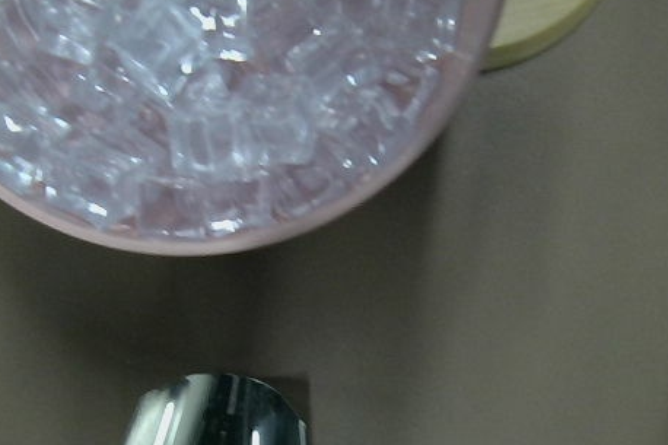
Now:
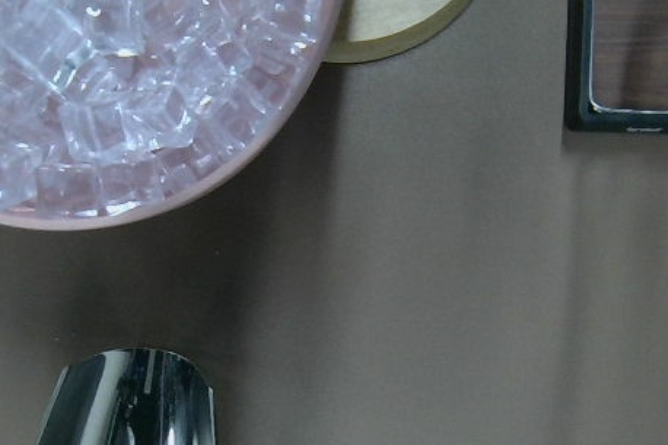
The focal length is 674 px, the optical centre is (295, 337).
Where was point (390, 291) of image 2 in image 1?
[492, 319]
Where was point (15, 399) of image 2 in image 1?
[83, 423]
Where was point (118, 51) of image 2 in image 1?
[230, 55]
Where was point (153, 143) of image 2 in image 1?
[264, 157]
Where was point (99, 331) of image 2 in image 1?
[177, 355]
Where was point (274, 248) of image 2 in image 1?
[369, 270]
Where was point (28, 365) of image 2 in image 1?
[98, 387]
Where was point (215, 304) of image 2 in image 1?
[303, 328]
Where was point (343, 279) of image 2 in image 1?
[442, 305]
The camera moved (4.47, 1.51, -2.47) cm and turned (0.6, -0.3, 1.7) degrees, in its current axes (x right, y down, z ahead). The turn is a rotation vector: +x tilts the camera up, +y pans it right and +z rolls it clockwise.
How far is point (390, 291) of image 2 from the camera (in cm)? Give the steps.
Same point in image 1: (492, 319)
Lens distortion: small
With the camera's turn undone = (492, 319) rotated by (-0.6, 0.3, -1.7) degrees = (495, 320)
Parallax in x = 495 - 390 = 105 px
Pixels from centre = 495 - 295 = 200 px
Depth = (focal length * move right - pixels from centre * move ahead) / parallax = (674 * 4.47 - 200 * (-2.47)) / 105 = (3012.78 - (-494)) / 105 = 3506.78 / 105 = 33.4 cm
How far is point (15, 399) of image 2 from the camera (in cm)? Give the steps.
Same point in image 1: (83, 423)
Lens distortion: small
With the camera's turn undone = (83, 423) rotated by (-0.6, 0.3, -1.7) degrees = (89, 436)
Parallax in x = 89 - 15 = 74 px
Pixels from centre = 89 - 295 = -206 px
Depth = (focal length * move right - pixels from centre * move ahead) / parallax = (674 * 4.47 - (-206) * (-2.47)) / 74 = (3012.78 - 508.82) / 74 = 2503.96 / 74 = 33.8 cm
